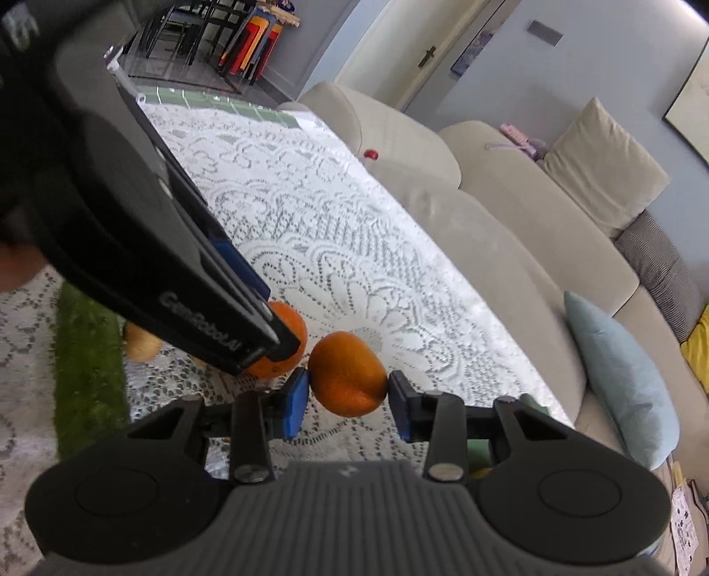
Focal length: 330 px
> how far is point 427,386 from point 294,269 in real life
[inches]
6.1
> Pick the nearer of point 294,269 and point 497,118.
point 294,269
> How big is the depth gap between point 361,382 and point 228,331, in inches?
1.9
